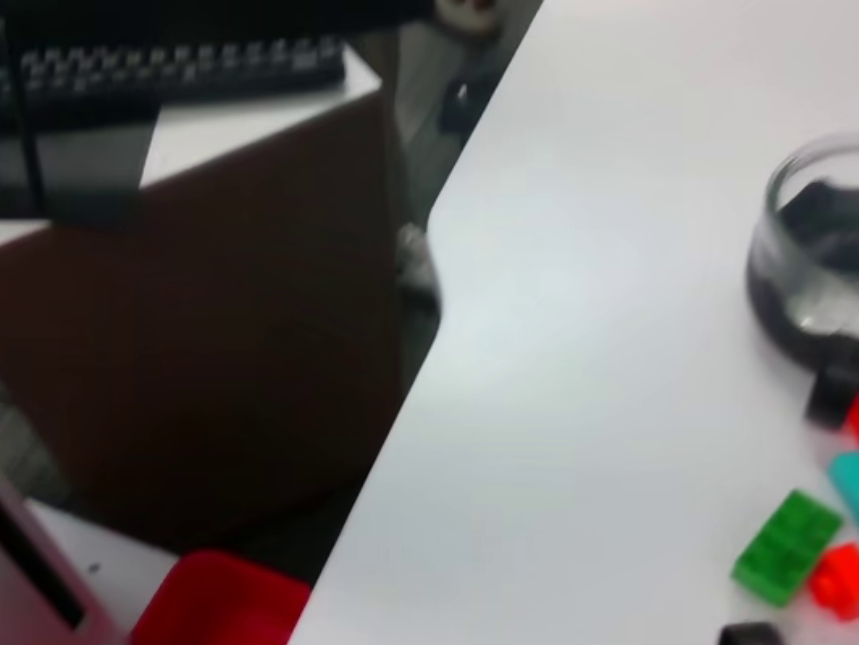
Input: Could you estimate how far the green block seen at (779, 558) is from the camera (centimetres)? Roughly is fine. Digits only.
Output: 27
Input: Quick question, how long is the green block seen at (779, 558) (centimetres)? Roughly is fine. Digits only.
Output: 3
